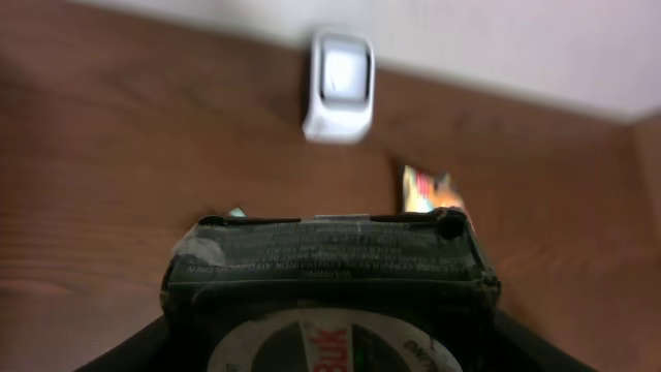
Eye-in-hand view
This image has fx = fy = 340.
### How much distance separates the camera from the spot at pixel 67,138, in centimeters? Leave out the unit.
37

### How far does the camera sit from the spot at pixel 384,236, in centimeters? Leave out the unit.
7

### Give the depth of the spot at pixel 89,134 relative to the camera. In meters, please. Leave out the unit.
0.38

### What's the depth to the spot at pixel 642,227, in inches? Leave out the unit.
30

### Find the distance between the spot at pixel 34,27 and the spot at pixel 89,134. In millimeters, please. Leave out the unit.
141

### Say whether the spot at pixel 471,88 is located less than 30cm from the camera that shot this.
no

